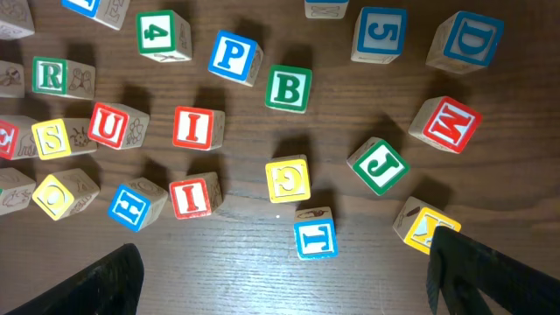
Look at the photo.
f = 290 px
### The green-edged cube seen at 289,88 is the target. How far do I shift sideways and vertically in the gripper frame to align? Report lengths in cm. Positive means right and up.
(0.8, 3.1)

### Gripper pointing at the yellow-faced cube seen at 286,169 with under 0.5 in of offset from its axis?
No

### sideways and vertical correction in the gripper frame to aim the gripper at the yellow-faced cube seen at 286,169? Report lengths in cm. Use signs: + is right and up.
(0.6, -2.4)

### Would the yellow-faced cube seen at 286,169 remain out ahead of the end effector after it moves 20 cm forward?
No

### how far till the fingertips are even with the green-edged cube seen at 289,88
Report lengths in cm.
13.2

